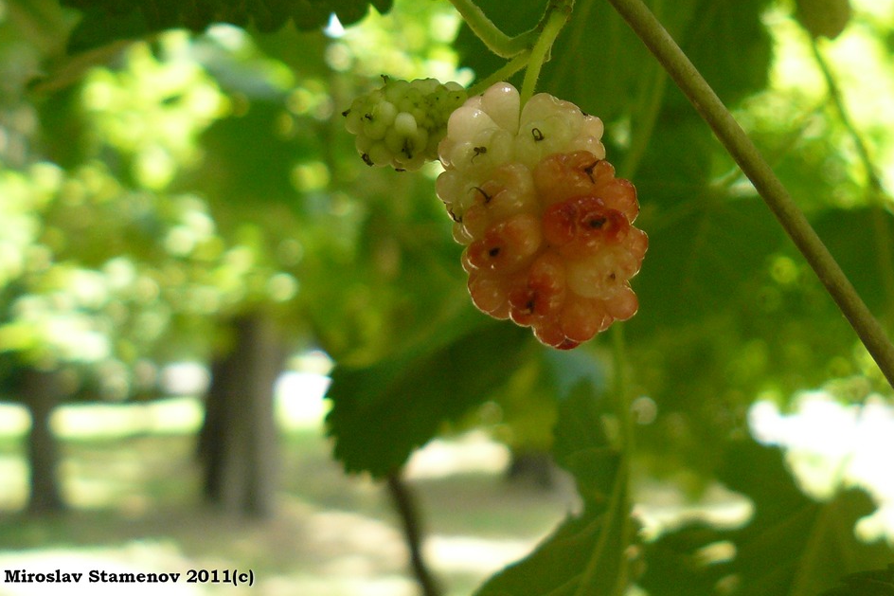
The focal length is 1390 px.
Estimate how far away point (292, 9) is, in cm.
15.5
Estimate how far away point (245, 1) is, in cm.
15.4
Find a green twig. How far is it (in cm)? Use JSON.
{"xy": [542, 50], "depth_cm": 11.1}
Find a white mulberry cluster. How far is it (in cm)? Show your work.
Position in the image: (539, 215)
Edge pixels: (486, 91), (592, 336)
Span in pixels = sqrt((592 - 486)^2 + (336 - 91)^2) = 267 px
Real span ≈ 2.2 cm
Distance = focal length * real span / span in pixels = 1390 * 2.2 / 267 = 11.5 cm
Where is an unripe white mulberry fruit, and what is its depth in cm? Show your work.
Position in the image: (508, 140)
Edge pixels: (436, 182), (595, 117)
Span in pixels = sqrt((595 - 436)^2 + (182 - 117)^2) = 172 px
Real span ≈ 1.4 cm
Distance = focal length * real span / span in pixels = 1390 * 1.4 / 172 = 11.3 cm
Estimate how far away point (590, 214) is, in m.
0.112
